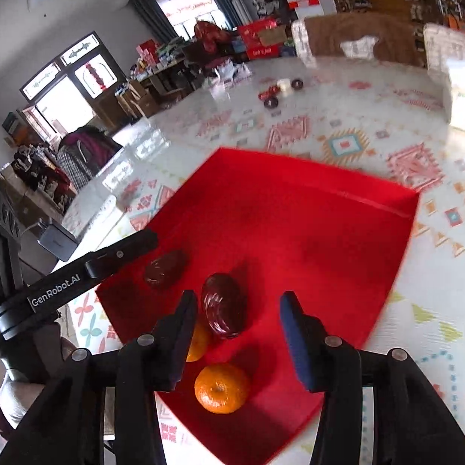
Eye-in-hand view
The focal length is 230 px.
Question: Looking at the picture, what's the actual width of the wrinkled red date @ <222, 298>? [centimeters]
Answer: 3.2 centimeters

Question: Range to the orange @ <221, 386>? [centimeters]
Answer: 12.1 centimeters

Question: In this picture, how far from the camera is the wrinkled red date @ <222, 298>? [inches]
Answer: 6.3 inches

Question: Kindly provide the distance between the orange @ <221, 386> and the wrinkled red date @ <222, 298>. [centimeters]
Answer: 6.3 centimeters

